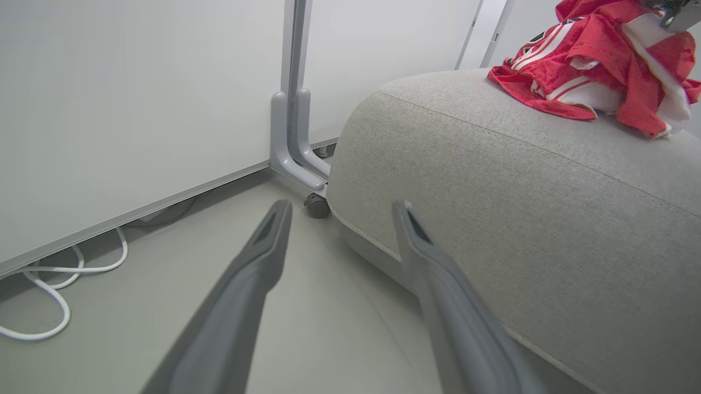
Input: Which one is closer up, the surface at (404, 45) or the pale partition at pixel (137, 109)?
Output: The pale partition at pixel (137, 109).
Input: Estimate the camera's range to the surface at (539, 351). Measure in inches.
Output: 12.5 in.
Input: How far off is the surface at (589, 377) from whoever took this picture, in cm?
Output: 28.8 cm.
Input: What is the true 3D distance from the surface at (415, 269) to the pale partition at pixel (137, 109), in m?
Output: 0.469 m.
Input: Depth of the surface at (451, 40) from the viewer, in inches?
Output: 45.5 in.
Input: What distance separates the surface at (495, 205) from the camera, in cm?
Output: 29.7 cm.
